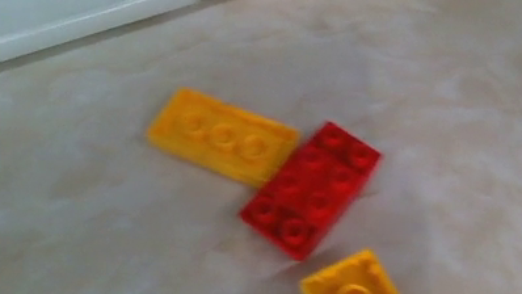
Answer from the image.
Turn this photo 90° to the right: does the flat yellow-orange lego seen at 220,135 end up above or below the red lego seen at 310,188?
above

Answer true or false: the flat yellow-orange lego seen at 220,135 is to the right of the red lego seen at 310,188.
false

